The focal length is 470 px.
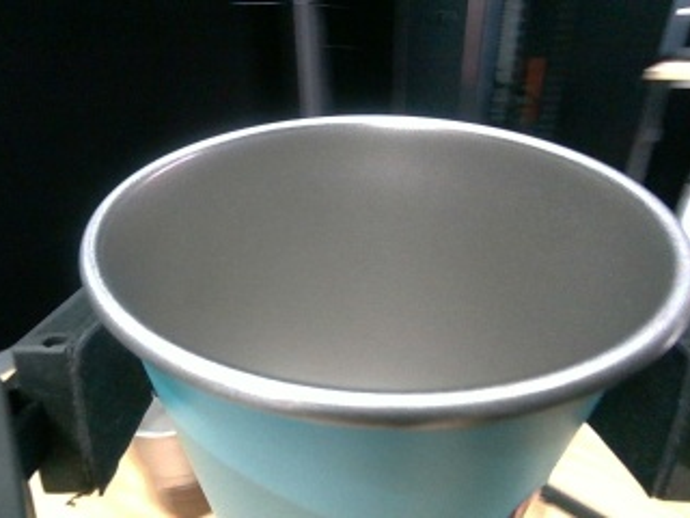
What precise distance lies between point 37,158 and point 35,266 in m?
0.156

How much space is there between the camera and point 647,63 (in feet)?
5.038

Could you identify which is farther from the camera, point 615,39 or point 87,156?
point 615,39

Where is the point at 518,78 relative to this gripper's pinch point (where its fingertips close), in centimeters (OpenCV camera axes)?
(65.6, -69.2, 172.3)

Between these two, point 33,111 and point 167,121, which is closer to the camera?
point 33,111

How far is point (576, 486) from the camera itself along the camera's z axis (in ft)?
1.106

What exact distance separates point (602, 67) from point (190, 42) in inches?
57.39

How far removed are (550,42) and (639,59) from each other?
29.8cm

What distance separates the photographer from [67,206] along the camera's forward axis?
0.651 metres

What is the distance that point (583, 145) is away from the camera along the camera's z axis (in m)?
1.722

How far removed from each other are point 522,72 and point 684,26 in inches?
18.65

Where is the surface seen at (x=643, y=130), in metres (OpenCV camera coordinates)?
(0.947, -0.409, 1.569)

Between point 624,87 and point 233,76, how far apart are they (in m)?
1.386

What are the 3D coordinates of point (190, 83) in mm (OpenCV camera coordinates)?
(-245, -280, 725)

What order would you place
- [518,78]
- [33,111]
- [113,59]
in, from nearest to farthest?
1. [33,111]
2. [113,59]
3. [518,78]

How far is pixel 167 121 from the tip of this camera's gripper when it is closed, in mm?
702

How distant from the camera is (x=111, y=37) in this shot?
63.2 centimetres

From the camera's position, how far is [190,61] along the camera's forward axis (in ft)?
2.350

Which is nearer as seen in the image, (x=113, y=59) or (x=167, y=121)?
(x=113, y=59)

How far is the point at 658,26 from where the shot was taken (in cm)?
150.5

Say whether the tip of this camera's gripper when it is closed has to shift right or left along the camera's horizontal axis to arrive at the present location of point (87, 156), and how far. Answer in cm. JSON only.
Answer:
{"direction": "left", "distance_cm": 37.5}

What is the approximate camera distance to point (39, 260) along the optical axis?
646 mm

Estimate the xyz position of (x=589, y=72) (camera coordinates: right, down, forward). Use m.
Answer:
(0.827, -0.634, 1.657)

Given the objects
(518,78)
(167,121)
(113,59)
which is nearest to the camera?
(113,59)

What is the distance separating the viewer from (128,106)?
2.203ft

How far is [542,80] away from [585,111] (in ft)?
0.644
